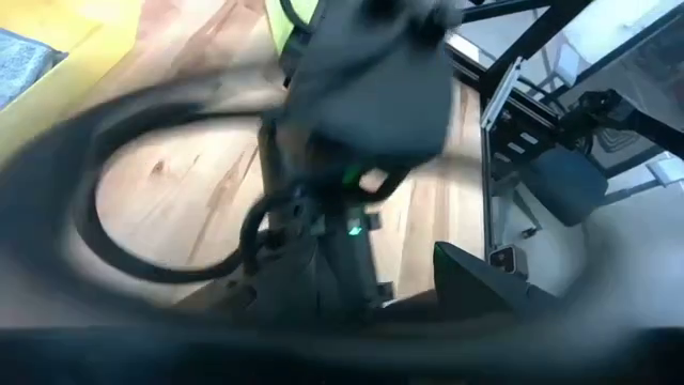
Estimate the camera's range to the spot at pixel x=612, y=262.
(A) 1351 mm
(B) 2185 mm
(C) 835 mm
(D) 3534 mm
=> (B) 2185 mm
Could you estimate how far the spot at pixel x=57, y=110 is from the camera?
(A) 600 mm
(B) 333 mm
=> (B) 333 mm
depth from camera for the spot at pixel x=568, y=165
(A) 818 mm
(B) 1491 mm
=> (B) 1491 mm
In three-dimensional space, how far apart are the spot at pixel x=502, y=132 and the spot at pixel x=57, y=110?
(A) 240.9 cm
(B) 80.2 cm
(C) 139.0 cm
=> (B) 80.2 cm
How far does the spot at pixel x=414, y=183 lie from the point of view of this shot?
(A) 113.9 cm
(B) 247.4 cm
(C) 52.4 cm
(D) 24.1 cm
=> (C) 52.4 cm
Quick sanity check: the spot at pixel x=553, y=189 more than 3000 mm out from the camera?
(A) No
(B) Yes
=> (A) No
